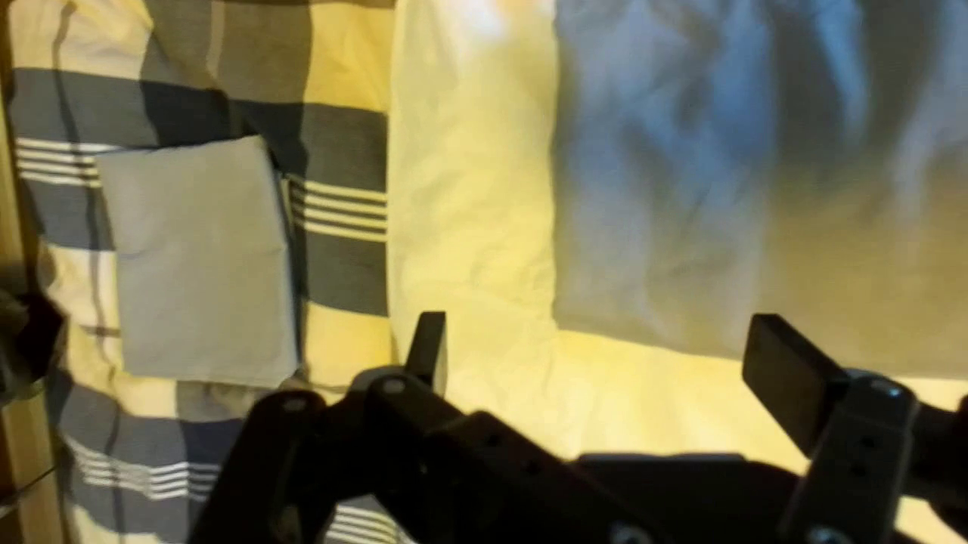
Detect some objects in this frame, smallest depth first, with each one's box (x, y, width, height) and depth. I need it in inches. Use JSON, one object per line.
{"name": "gray folded cloth", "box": [553, 0, 415, 378], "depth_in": 10.5}
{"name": "plaid blanket", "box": [10, 0, 383, 544], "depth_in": 17.8}
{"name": "gray folded cloth", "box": [97, 137, 200, 250], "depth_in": 18.8}

